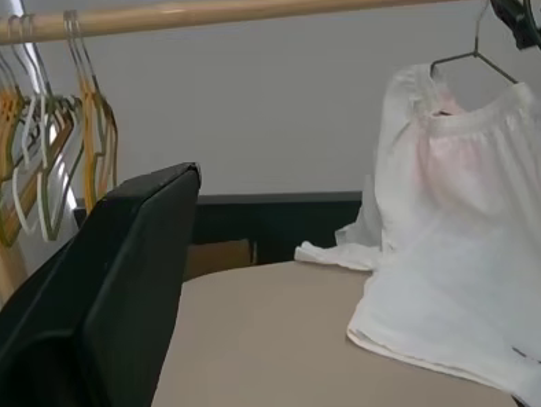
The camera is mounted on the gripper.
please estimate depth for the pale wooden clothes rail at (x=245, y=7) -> 57 cm.
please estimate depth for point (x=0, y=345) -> 7 cm.
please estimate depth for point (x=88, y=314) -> 7 cm.
